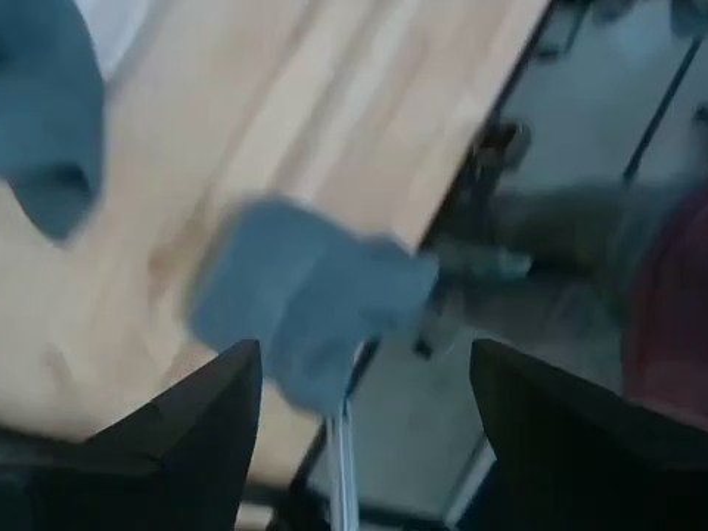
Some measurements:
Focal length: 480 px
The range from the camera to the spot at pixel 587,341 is 680 millimetres.
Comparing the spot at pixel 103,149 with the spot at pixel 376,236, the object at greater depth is the spot at pixel 376,236.
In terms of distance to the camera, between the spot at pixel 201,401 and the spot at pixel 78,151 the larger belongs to the spot at pixel 78,151.
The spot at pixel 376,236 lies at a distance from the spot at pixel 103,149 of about 256 millimetres.
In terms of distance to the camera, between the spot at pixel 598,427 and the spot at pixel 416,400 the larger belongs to the spot at pixel 416,400.
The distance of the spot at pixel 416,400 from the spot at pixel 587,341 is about 1240 millimetres.
